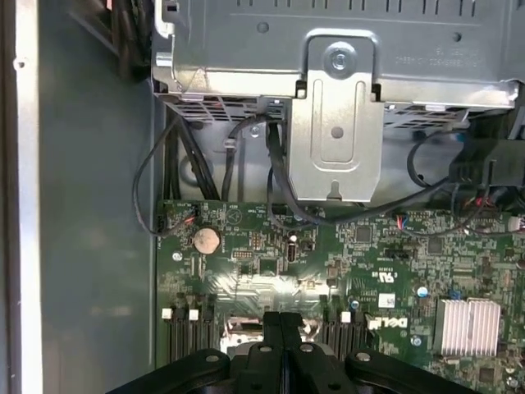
Is the breadth of the coin battery smaller than 0.05 m? True or false?

true

Estimate the real-world distance between the coin battery seen at (207, 238) and the metal bracket seen at (336, 135).

0.131 m

How far back from the lens is the motherboard?

0.260 m

If you measured straight from the motherboard seen at (271, 264) to the finned heatsink seen at (469, 326) with a ruler, what would you get?

0.165 m

